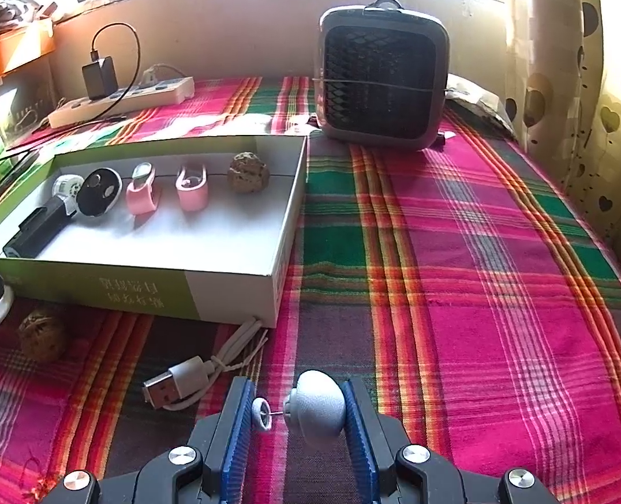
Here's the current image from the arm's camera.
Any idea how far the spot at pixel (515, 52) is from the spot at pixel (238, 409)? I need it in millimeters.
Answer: roughly 569 millimeters
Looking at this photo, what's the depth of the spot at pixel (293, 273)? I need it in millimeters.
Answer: roughly 197 millimeters
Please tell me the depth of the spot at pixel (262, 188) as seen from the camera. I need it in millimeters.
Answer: roughly 248 millimeters
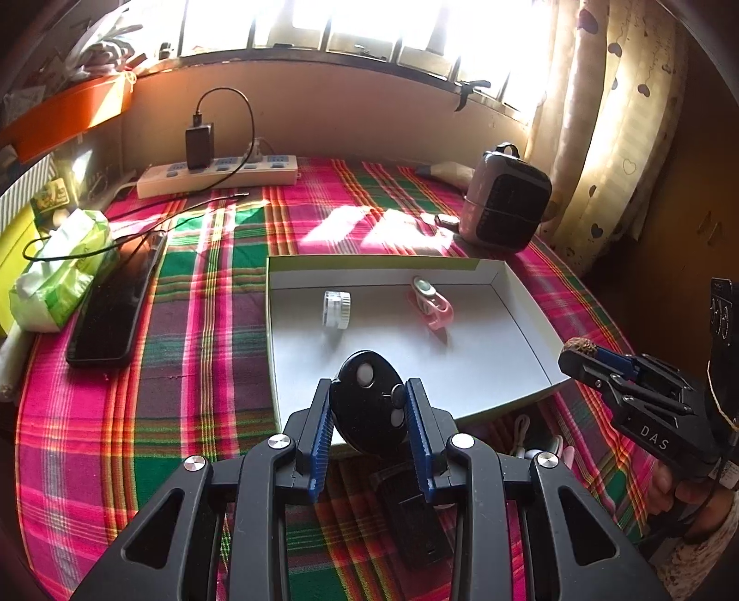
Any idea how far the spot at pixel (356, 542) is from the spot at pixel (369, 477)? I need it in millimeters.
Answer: roughly 42 millimeters
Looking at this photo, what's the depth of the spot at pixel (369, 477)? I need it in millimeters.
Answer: roughly 150 millimeters
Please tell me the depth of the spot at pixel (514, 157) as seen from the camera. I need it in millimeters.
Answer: roughly 284 millimeters
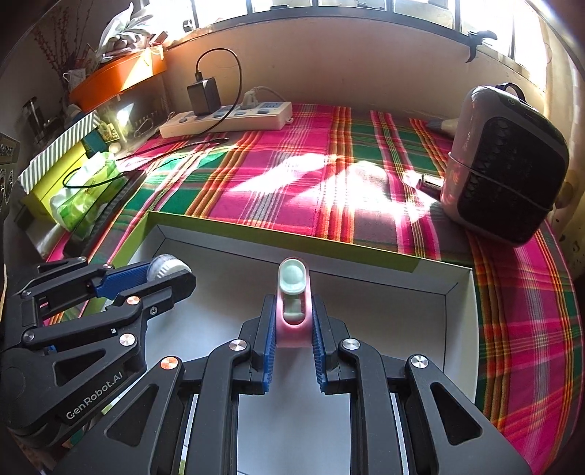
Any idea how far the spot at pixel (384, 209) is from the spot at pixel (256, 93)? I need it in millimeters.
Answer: roughly 315 millimeters
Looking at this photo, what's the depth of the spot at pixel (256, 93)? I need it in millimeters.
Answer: roughly 333 millimeters
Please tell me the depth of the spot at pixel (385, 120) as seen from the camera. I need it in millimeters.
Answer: roughly 327 millimeters
